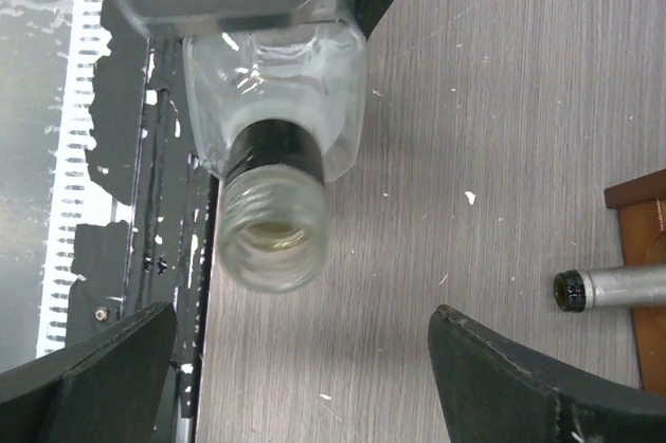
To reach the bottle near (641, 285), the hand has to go right.
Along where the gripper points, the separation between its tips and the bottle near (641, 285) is 9.0 cm.
